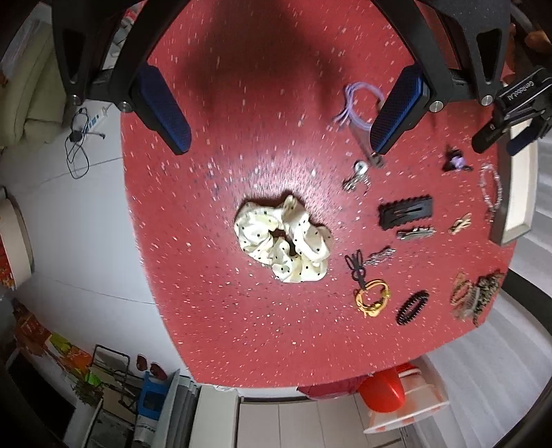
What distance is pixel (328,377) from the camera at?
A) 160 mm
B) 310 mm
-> B) 310 mm
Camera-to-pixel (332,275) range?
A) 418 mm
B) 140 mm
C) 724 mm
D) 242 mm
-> D) 242 mm
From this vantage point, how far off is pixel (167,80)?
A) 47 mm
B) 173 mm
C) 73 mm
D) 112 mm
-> B) 173 mm
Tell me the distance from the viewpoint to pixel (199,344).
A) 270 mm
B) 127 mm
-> A) 270 mm
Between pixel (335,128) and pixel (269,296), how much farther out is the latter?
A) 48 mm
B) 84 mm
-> A) 48 mm
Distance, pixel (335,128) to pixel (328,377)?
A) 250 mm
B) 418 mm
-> B) 418 mm
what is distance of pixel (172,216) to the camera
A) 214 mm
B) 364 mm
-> A) 214 mm
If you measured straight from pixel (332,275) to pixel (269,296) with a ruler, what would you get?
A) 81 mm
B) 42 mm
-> A) 81 mm
